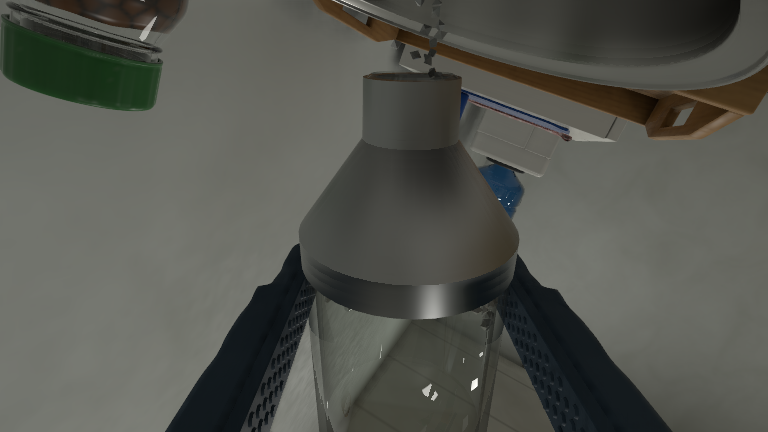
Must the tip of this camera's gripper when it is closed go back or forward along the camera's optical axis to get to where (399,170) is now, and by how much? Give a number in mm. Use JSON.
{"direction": "back", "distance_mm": 65}

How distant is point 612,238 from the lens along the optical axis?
10.123 ft

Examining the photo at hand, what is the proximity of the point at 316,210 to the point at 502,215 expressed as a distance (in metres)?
0.055

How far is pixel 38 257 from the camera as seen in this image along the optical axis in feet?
1.073

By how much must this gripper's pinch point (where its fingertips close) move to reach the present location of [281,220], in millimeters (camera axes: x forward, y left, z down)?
(496, 179, -12)

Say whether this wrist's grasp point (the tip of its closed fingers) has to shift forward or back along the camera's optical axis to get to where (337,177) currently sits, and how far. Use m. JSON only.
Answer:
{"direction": "back", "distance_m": 0.051}

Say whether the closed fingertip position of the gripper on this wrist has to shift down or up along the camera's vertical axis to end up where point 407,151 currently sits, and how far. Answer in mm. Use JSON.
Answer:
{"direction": "up", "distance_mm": 36}

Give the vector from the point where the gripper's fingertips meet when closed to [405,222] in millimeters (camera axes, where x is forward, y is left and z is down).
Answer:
(-67, 2, -17)

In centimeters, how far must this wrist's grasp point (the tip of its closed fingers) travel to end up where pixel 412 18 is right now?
10.4

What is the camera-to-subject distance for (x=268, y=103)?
503mm

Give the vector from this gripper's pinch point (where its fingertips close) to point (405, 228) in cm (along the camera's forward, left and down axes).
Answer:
(-6.8, 0.2, -1.6)

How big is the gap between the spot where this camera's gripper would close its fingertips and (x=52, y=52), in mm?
178

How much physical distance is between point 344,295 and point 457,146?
2.01 inches

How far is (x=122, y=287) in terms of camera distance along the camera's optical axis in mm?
420

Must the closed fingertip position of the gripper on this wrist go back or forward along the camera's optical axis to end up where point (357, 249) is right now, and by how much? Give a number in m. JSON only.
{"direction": "back", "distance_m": 0.066}

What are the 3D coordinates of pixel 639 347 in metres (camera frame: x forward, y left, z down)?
(3.153, -2.036, 1.048)

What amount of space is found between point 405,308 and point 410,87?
0.180ft

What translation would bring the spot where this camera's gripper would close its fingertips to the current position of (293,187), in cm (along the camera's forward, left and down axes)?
(48.4, 15.7, -6.6)

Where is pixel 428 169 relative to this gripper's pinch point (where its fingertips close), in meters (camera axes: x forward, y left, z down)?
(-0.064, -0.004, -0.031)

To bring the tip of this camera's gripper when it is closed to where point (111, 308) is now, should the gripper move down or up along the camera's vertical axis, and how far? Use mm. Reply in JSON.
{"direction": "down", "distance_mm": 79}
